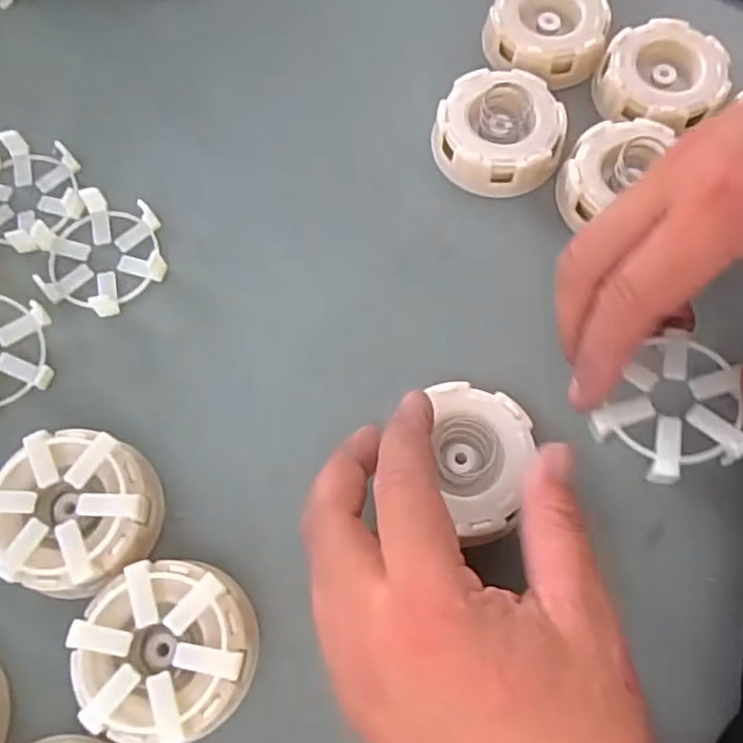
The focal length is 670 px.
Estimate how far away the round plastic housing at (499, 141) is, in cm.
32.5
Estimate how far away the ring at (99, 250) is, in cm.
30.9
